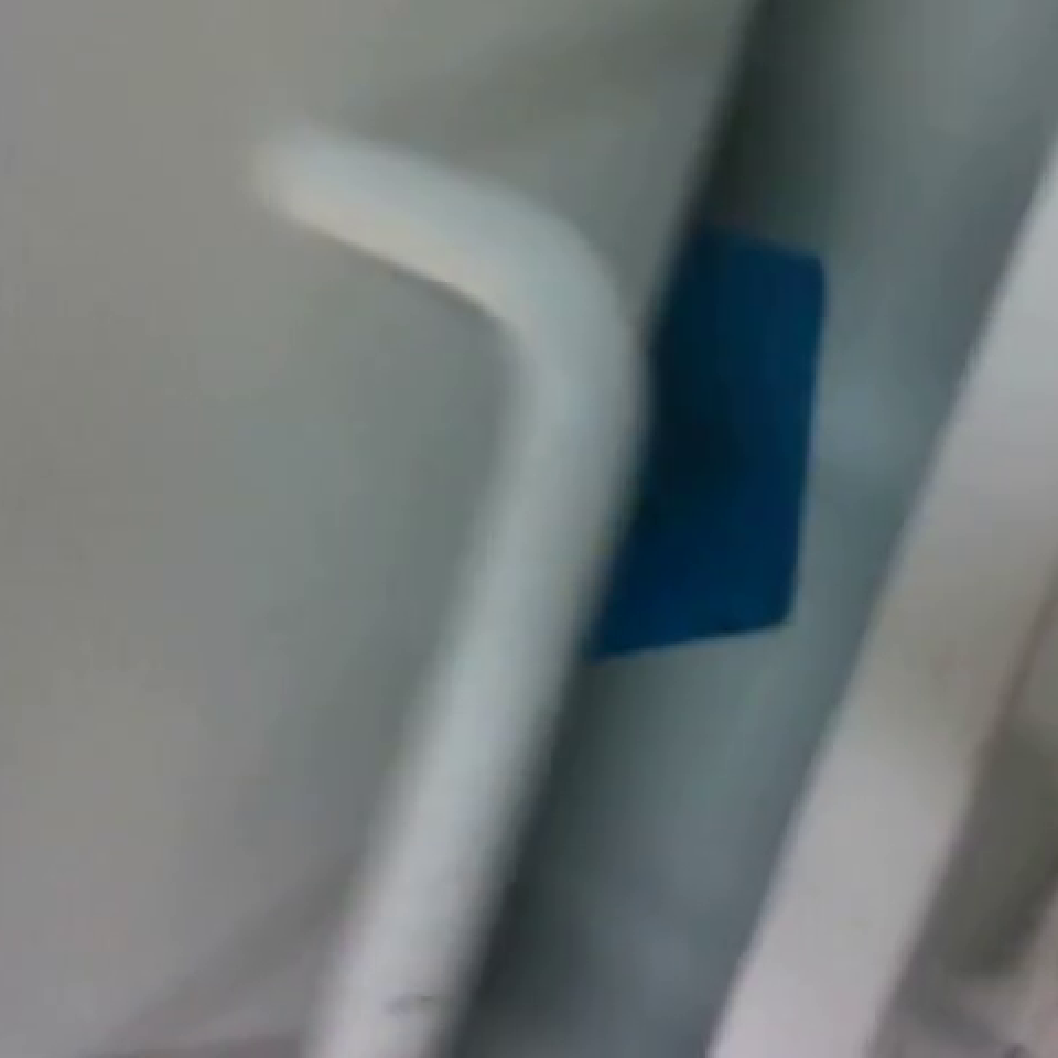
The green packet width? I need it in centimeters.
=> Not found.
